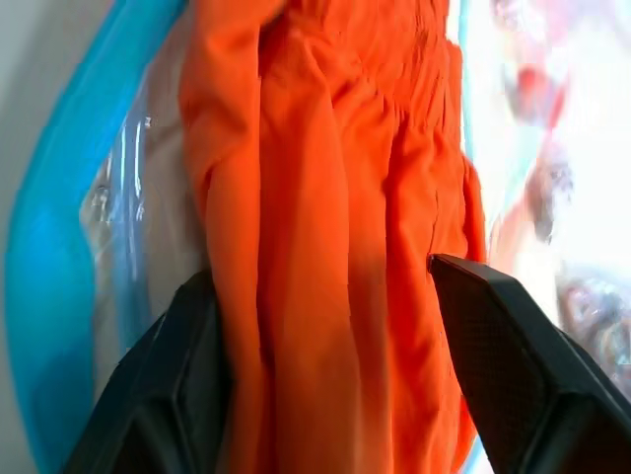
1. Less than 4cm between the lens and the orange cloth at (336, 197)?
No.
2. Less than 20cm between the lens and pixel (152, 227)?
Yes.
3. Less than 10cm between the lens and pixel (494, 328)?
Yes.
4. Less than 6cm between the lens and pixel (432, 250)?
No.
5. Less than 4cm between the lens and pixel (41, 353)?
No.
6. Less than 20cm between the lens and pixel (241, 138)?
Yes.
